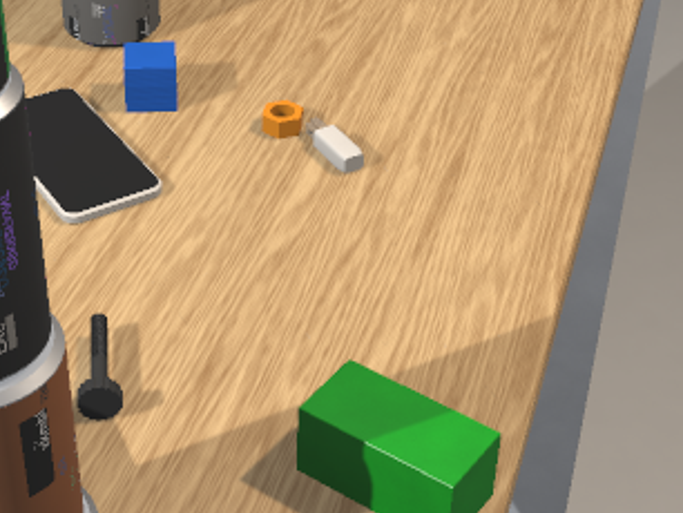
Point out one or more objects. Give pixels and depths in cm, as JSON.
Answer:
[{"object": "phone", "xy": [83, 159], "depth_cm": 92.3}, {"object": "plug", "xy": [335, 146], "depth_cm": 93.4}, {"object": "bolt", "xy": [101, 389], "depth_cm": 73.2}]

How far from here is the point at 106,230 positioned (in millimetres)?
876

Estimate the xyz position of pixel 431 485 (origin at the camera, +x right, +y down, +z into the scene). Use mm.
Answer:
(41, 105, 668)

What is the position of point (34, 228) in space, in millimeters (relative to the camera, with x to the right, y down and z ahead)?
(-116, -10, 535)

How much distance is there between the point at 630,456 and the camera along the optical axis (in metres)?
1.999

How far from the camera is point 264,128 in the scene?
0.967m

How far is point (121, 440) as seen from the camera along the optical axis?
0.735 m

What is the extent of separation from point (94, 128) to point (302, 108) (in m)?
0.141

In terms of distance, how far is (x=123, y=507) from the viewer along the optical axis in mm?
700

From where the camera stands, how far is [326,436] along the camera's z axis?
2.281 ft

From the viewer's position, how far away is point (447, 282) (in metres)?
0.848

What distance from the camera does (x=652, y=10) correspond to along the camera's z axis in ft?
4.337
